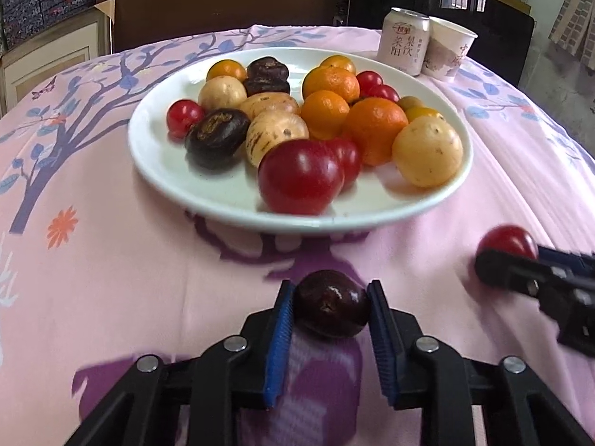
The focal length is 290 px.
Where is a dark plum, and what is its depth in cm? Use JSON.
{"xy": [332, 302], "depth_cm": 10.6}
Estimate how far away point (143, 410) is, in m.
0.047
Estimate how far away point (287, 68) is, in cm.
26.2
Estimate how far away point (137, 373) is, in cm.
5.8
